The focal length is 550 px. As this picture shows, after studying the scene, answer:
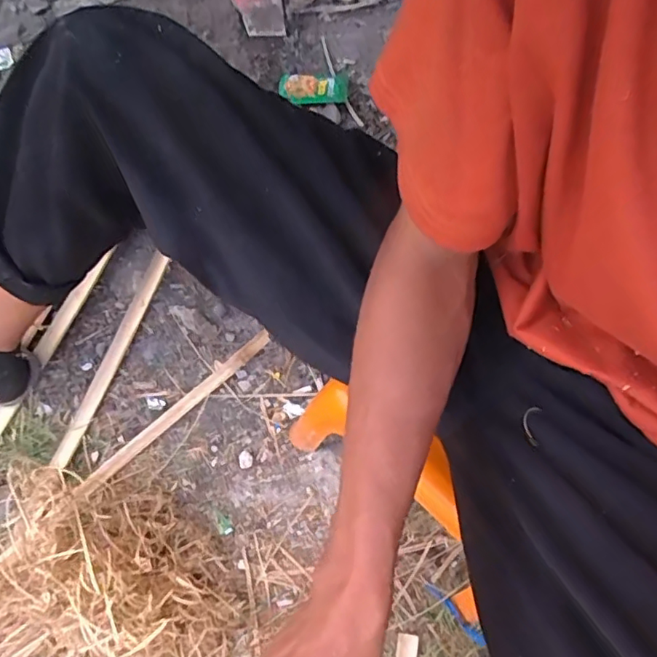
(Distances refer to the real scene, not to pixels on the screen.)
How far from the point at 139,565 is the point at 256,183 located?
1.377 feet

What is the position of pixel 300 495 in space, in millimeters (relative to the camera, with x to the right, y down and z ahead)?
(-35, 207, 675)

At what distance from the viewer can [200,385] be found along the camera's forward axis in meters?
0.726

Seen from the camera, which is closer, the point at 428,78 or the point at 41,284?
the point at 428,78

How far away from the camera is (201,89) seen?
405mm

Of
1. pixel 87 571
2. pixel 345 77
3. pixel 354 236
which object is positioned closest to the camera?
pixel 354 236

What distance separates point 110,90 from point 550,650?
449 millimetres

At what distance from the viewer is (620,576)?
0.311 m

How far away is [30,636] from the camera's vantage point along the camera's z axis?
563mm

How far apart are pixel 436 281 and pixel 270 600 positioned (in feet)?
1.533

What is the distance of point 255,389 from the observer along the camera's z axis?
746mm

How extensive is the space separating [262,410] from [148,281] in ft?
0.811

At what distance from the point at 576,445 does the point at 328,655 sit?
0.681 feet

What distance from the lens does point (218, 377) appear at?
73.2 centimetres

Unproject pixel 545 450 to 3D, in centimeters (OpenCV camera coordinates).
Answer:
(14.7, 8.3, 37.2)

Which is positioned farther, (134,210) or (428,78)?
(134,210)

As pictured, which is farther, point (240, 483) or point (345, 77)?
point (345, 77)

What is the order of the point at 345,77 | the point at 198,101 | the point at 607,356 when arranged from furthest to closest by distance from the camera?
the point at 345,77
the point at 198,101
the point at 607,356

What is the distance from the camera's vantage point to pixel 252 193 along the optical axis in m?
0.435

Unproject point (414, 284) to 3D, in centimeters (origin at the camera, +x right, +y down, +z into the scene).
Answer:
(5.4, -2.7, 34.3)

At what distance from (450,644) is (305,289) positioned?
1.480ft

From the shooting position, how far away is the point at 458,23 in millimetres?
244

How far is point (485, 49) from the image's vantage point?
0.761 feet
